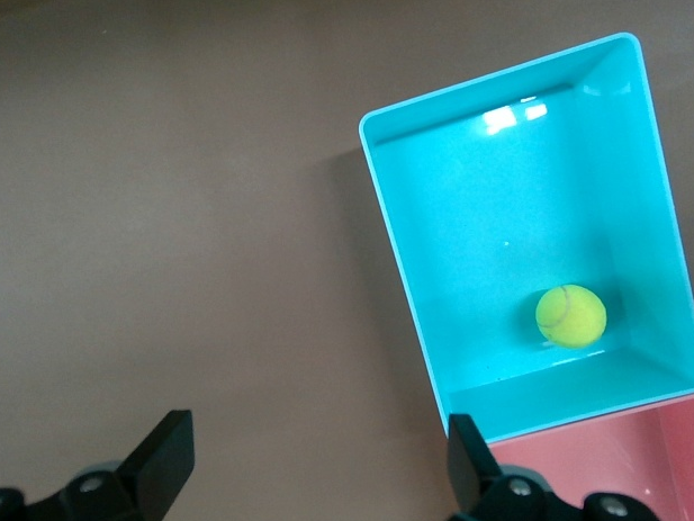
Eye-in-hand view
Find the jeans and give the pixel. no jeans visible
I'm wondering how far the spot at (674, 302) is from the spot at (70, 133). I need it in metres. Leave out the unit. 0.648
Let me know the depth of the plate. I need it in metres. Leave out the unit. not in view
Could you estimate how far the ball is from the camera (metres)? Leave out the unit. 0.422
